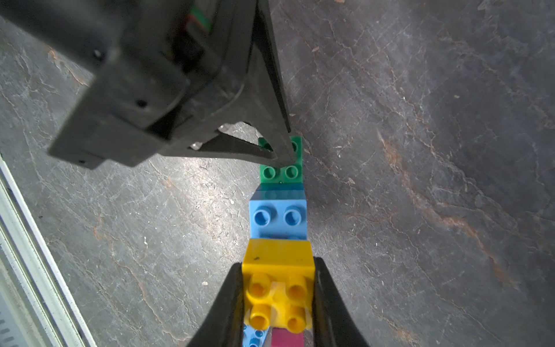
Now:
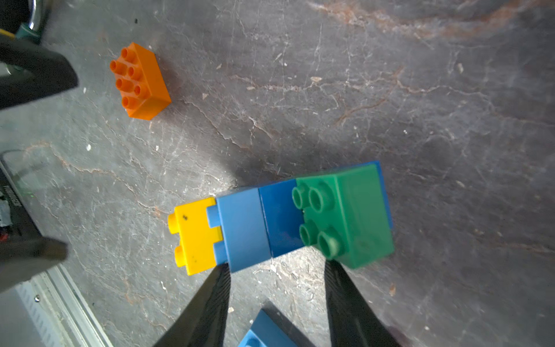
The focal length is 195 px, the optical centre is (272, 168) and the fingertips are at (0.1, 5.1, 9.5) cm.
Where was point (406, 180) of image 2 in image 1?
[361, 267]
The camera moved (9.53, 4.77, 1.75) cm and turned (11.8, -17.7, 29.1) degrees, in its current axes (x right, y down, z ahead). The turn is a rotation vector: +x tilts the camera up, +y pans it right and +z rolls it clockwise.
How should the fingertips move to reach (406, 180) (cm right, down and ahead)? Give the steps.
Match in image 1: (361, 267)
Lens distortion: small
Without the rotation = (361, 267) rotated by (-11.8, 17.7, -29.1) degrees = (539, 259)
Disparity in x = 539 - 406 = 133 px
Pixels from centre = 539 - 272 = 267 px
Depth = (focal length × move right - pixels from centre × move ahead) / disparity = (195 × 9.53 - 267 × 1.75) / 133 = (1858.35 - 467.25) / 133 = 1391.1 / 133 = 10.5 cm
Right of the camera = (x - centre x) × depth / focal length = (406 - 272) × 10.5 / 195 = 7.2 cm
Down from the camera = (y - centre y) × depth / focal length = (180 - 168) × 10.5 / 195 = 0.6 cm
Offset = (right, down, depth) - fingertips = (7.2, 0.6, 10.5) - (0.1, 5.1, 9.5) = (7.1, -4.5, 1.0) cm
If I closed now, would that point be between the fingertips? no
